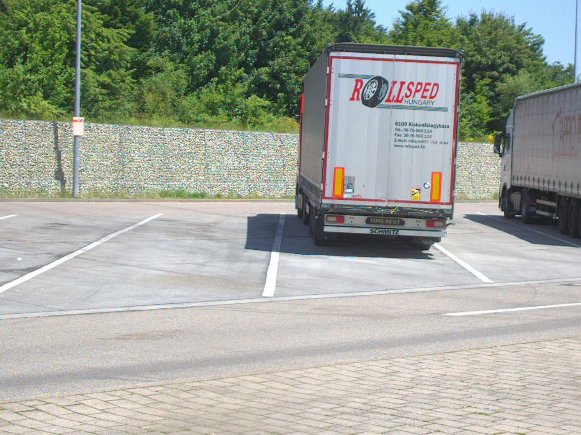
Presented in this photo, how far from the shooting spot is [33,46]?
51.7 meters

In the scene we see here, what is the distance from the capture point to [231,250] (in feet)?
88.3

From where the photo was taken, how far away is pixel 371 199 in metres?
26.6

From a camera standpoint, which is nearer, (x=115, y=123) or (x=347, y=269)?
(x=347, y=269)

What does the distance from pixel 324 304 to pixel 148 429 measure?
32.8ft

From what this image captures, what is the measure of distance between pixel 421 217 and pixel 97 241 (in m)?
6.57

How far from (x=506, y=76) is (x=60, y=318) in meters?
58.1

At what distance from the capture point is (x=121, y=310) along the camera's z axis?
662 inches

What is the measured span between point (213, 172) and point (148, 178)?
311 cm

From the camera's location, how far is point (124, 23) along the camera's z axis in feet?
181

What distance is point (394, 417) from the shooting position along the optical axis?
8432 millimetres

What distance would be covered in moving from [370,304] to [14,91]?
112 feet

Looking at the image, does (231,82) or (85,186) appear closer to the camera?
(85,186)

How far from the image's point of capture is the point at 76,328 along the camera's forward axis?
14532 mm

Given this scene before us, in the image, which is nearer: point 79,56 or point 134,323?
point 134,323

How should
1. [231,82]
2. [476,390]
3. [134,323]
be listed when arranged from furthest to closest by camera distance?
[231,82]
[134,323]
[476,390]

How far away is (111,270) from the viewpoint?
21703mm

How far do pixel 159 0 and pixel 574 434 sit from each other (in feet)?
166

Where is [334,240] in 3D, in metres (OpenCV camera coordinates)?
(0.91, 0.47, 29.41)

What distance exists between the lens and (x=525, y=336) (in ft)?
45.8

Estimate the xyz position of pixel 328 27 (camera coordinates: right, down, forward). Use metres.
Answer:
(1.66, -8.23, 61.16)

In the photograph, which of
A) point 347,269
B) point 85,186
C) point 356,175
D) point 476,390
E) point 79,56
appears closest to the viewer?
point 476,390

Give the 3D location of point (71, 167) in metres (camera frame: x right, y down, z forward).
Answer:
(-7.53, -1.70, 48.43)
